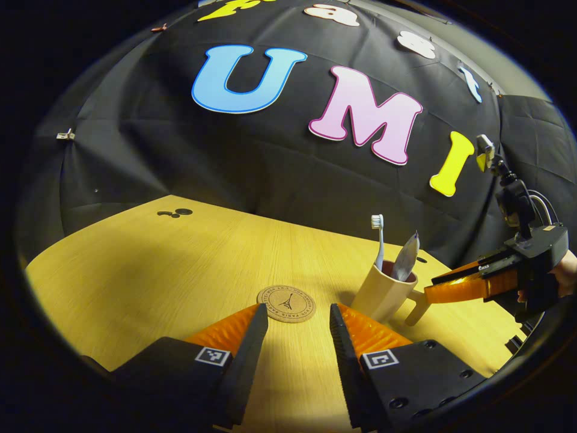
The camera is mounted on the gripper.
- The handle at (x=418, y=307) and point (x=216, y=151): distance?
- Looks like 0.648 m.
- From where this photo was taken, how far away is the cup at (x=384, y=294)?
- Somewhere near 0.210 m.
- The coaster at (x=286, y=303) — depth?
- Roughly 0.250 m.
- Work out how far point (x=257, y=291) is from the camera's viewpoint.
- Roughly 0.266 m.
- How far away does the handle at (x=418, y=307) sit from the point where this was shot?
- About 0.200 m from the camera.
- Which of these two is further from the camera: point (x=368, y=247), point (x=285, y=138)?
- Point (x=368, y=247) is farther.
